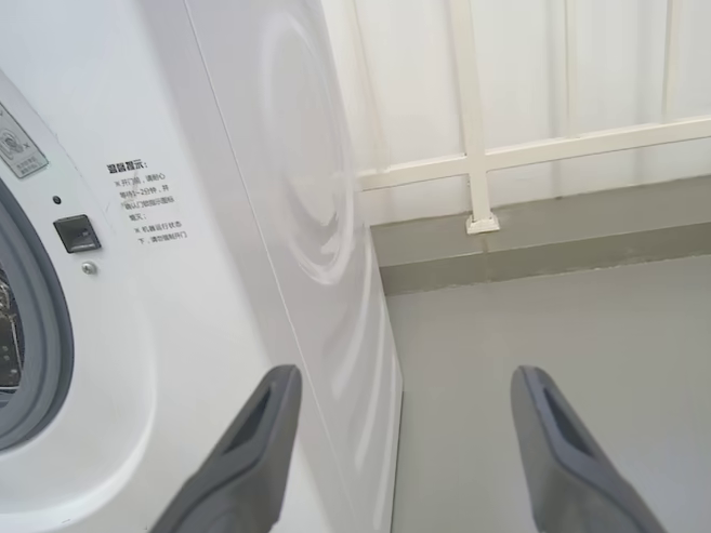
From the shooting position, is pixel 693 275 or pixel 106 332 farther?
pixel 693 275

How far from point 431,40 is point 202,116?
839mm

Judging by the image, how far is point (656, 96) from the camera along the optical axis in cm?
102.5

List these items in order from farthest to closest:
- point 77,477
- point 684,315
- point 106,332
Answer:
point 684,315, point 77,477, point 106,332

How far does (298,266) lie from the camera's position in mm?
412

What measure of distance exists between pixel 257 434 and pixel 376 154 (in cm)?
106.9

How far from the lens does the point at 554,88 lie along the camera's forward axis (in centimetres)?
104.0

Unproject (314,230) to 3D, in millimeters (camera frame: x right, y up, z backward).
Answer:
(-34, 31, -467)

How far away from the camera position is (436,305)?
3.502 ft

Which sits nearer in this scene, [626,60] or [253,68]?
[253,68]

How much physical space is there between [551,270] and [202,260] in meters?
0.895

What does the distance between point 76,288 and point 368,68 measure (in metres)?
0.841

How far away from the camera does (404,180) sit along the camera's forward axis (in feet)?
3.549

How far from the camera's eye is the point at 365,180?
1079mm

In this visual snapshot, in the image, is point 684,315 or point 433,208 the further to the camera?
point 433,208

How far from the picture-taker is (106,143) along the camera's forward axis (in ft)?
0.924

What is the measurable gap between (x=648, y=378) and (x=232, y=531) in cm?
81.3

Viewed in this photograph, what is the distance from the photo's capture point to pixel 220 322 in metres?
0.324

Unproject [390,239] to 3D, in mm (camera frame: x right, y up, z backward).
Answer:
(81, 60, -1196)

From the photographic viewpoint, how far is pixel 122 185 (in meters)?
0.291

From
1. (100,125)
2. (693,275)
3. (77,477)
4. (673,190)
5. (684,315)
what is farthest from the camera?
(673,190)

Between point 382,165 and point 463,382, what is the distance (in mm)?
506

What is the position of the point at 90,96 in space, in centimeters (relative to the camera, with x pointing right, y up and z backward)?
(-13.0, 8.3, -27.2)
